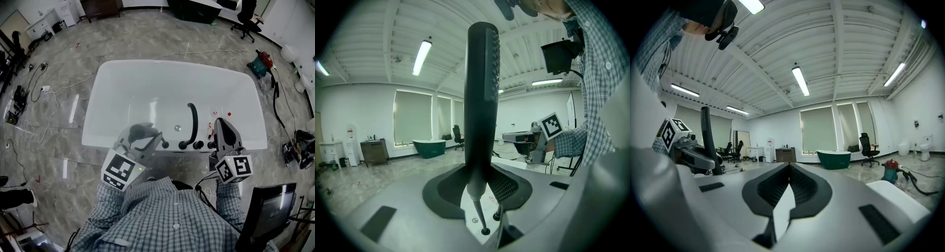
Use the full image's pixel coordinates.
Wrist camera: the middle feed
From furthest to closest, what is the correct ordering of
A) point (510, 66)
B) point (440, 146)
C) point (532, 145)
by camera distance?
point (440, 146) > point (510, 66) > point (532, 145)

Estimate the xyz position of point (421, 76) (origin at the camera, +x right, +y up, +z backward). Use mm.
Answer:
(-1987, 1808, -2138)

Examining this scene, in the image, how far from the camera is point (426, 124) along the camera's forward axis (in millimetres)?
3076

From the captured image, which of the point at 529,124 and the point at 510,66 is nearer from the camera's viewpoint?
the point at 510,66

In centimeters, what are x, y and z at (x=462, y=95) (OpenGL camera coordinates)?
(-65.5, 166.2, -413.7)

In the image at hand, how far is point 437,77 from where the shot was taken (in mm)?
2441

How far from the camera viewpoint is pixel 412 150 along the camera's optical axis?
2.404 metres

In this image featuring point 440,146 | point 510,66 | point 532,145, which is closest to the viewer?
point 532,145

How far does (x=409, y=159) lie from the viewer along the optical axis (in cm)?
209.6

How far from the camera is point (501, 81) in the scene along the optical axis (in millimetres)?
2734

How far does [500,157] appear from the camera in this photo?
2501 millimetres

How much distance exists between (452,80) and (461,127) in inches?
102.50

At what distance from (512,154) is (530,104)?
107.09 inches

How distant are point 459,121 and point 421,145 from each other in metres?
2.477

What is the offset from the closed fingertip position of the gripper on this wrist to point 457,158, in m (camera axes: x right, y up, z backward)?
(-0.599, -1.173, -2.350)

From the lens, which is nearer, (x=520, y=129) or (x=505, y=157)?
(x=505, y=157)

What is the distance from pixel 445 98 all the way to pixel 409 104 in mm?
1828

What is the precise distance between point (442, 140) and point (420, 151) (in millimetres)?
964

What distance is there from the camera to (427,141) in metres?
2.545

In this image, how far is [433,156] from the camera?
247.9cm

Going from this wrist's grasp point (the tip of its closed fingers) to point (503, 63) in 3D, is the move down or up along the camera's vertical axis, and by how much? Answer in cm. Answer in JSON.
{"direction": "up", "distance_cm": 192.9}

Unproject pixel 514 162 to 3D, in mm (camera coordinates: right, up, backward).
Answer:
(568, -543, -903)

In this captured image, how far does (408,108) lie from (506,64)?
3.974 m

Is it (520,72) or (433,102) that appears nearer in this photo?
(520,72)

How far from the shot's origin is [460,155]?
279.3 centimetres

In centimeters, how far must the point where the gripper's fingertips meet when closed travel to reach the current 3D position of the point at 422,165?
264.5

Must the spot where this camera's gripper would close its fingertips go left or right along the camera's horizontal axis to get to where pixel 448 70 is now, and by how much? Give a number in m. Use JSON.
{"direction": "left", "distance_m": 0.769}
